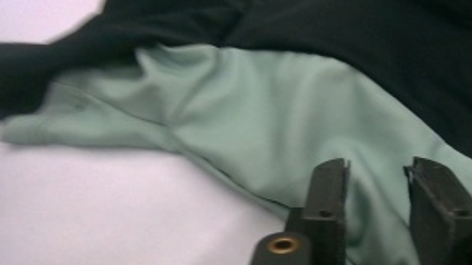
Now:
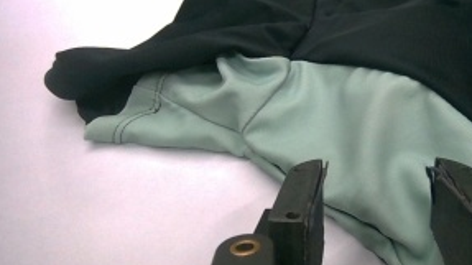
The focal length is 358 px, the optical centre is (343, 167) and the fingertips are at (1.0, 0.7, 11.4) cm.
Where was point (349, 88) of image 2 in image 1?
[279, 74]
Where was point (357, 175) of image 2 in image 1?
[285, 163]
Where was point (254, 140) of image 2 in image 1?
[183, 134]
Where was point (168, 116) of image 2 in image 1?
[91, 113]
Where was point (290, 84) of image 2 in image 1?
[220, 74]
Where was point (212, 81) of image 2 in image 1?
[135, 74]
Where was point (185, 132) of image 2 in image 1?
[110, 129]
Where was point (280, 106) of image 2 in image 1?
[209, 97]
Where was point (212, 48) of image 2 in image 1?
[128, 39]
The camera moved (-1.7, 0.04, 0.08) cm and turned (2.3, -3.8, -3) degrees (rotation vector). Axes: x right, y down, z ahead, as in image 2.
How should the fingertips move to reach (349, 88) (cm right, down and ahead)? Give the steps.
In image 1: (279, 74)
Lens distortion: small
Corrected for the turn = (279, 74) rotated by (-2.3, 3.8, 3) degrees = (308, 87)
Disparity in x = 308 − 349 = -41 px
Pixels from centre = 308 − 343 = -35 px
Depth = (focal length × move right − pixels from centre × move ahead) / disparity = (358 × (-1.7) − (-35) × 0.08) / (-41) = (-608.6 − (-2.8)) / (-41) = -605.8 / (-41) = 14.8 cm
Right of the camera = (x − centre x) × depth / focal length = (349 − 343) × 14.8 / 358 = 0.2 cm
Down from the camera = (y − centre y) × depth / focal length = (88 − 167) × 14.8 / 358 = -3.3 cm
Offset = (right, down, depth) − fingertips = (0.2, -3.3, 14.8) − (1.0, 0.7, 11.4) = (-0.8, -4.0, 3.4) cm
Between the fingers? no
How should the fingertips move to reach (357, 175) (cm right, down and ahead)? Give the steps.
In image 1: (285, 163)
Lens distortion: small
Corrected for the turn = (285, 163) rotated by (-2.3, 3.8, 3) degrees = (309, 175)
Disparity in x = 309 − 357 = -48 px
Pixels from centre = 309 − 343 = -34 px
Depth = (focal length × move right − pixels from centre × move ahead) / disparity = (358 × (-1.7) − (-34) × 0.08) / (-48) = (-608.6 − (-2.72)) / (-48) = -605.88 / (-48) = 12.6 cm
Right of the camera = (x − centre x) × depth / focal length = (357 − 343) × 12.6 / 358 = 0.5 cm
Down from the camera = (y − centre y) × depth / focal length = (175 − 167) × 12.6 / 358 = 0.3 cm
Offset = (right, down, depth) − fingertips = (0.5, 0.3, 12.6) − (1.0, 0.7, 11.4) = (-0.5, -0.4, 1.2) cm
Between the fingers? maybe
